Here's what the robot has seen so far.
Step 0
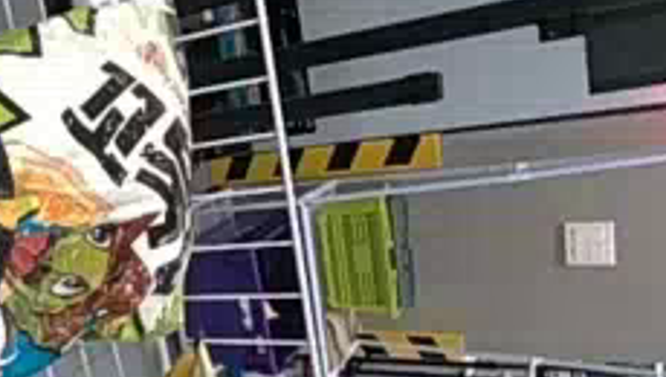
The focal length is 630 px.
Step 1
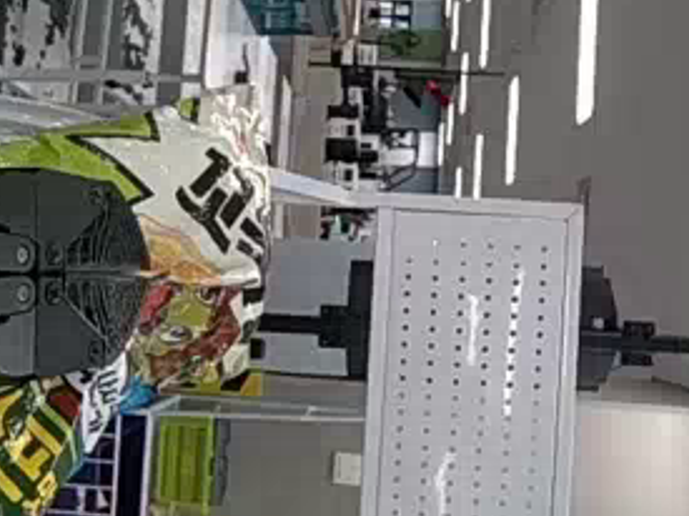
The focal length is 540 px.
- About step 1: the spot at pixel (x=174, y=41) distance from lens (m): 2.94
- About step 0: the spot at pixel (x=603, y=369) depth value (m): 1.82
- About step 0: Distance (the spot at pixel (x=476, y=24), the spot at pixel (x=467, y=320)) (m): 1.13
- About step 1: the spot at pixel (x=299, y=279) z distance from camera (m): 2.20
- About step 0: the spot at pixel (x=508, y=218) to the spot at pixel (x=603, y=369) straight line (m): 0.47
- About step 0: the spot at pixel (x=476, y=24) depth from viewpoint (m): 1.12
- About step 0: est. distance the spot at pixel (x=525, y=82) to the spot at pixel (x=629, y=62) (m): 0.71
